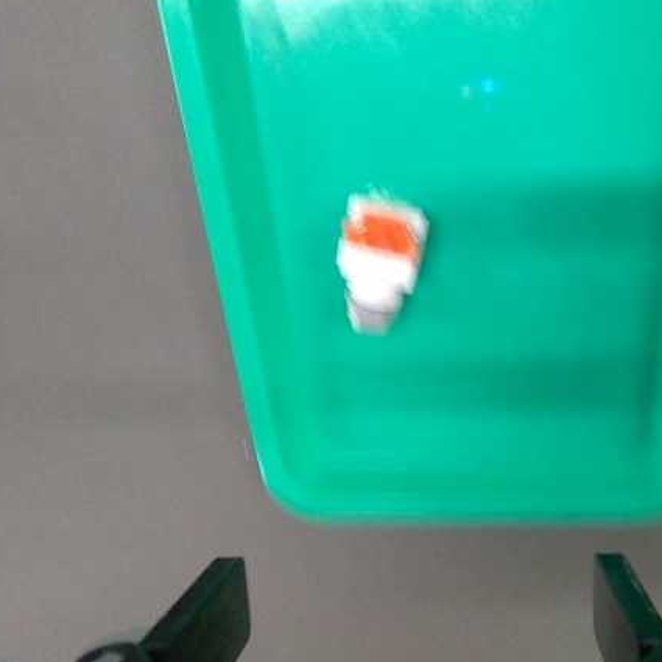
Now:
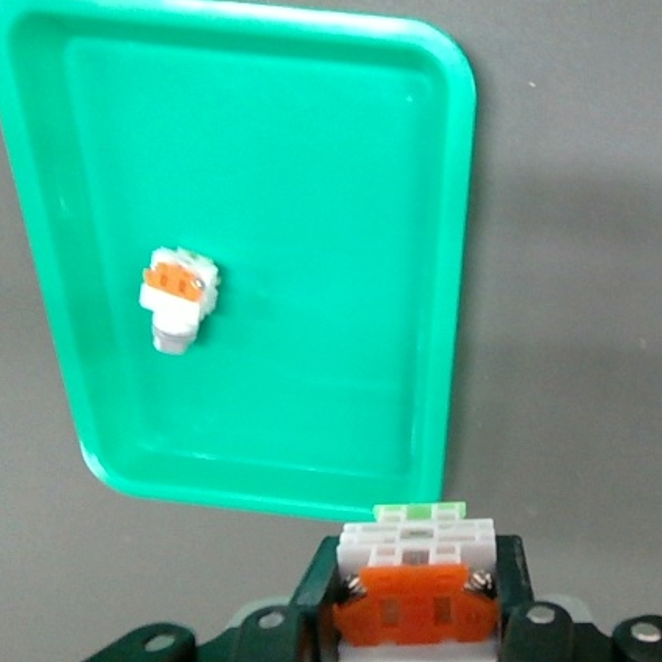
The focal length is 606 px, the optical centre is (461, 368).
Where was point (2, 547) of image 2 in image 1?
[155, 590]
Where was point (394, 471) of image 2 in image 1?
[631, 451]
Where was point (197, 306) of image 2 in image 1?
[407, 266]
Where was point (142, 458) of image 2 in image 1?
[323, 469]
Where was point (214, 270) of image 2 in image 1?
[424, 219]
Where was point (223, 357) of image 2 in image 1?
[422, 332]
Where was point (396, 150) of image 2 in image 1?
[658, 28]
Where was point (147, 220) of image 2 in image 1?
[332, 165]
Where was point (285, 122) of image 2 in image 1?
[514, 8]
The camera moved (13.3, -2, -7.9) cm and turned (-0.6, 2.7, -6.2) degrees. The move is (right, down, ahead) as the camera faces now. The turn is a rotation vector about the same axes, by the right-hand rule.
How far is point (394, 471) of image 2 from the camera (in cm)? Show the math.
In image 1: (631, 451)
Lens distortion: small
Without the rotation = (631, 451) rotated by (0.6, -2.7, 6.2) degrees = (591, 460)
Parallax in x = 591 - 394 = 197 px
Pixels from centre = 591 - 461 = 130 px
Depth = (focal length * move right - pixels from centre * move ahead) / parallax = (606 * 13.3 - 130 * (-7.9)) / 197 = (8059.8 - (-1027)) / 197 = 9086.8 / 197 = 46.1 cm
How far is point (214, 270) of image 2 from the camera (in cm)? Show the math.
In image 1: (424, 219)
Lens distortion: small
Without the rotation = (424, 219) rotated by (0.6, -2.7, 6.2) degrees = (412, 207)
Parallax in x = 412 - 214 = 198 px
Pixels from centre = 412 - 461 = -49 px
Depth = (focal length * move right - pixels from centre * move ahead) / parallax = (606 * 13.3 - (-49) * (-7.9)) / 198 = (8059.8 - 387.1) / 198 = 7672.7 / 198 = 38.8 cm
